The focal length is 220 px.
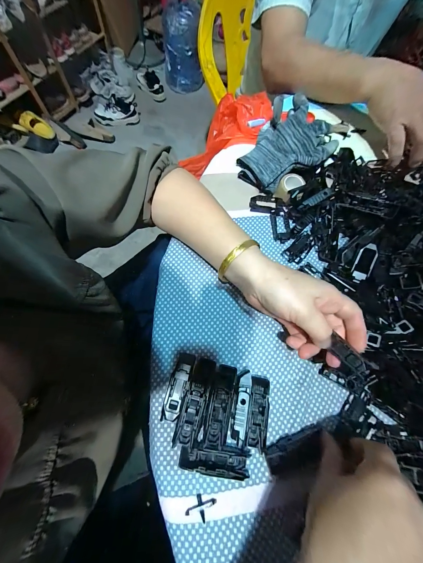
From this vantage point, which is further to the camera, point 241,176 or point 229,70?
point 229,70

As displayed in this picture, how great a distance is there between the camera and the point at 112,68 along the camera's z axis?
176.7 cm

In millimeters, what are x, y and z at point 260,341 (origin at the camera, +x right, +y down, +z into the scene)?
(58, 71, 258)

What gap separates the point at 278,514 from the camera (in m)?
0.203

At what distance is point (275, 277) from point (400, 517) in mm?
169

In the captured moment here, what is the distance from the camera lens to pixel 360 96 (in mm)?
370

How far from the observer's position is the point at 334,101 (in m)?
0.407

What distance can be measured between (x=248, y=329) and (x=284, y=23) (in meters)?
0.645

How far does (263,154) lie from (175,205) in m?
0.181

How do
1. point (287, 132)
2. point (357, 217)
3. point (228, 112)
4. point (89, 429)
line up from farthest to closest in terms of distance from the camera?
point (228, 112) → point (287, 132) → point (357, 217) → point (89, 429)

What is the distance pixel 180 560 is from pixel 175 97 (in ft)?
7.776

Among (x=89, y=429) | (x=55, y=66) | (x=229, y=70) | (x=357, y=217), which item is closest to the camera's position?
(x=89, y=429)

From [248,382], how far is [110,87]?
222.1 cm

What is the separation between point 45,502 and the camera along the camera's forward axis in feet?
0.600

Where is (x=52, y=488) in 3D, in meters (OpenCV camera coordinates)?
(-0.139, 0.181, 0.192)

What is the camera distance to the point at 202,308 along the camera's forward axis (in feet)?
0.886

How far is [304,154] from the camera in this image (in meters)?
0.323

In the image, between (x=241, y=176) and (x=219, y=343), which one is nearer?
(x=219, y=343)

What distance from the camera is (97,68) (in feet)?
5.269

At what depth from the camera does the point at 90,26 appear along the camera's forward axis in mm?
1680

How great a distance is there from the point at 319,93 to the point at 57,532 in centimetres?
70.0

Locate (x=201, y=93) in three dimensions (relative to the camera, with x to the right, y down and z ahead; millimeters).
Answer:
(-81, -1455, 1702)

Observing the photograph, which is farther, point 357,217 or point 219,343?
point 357,217
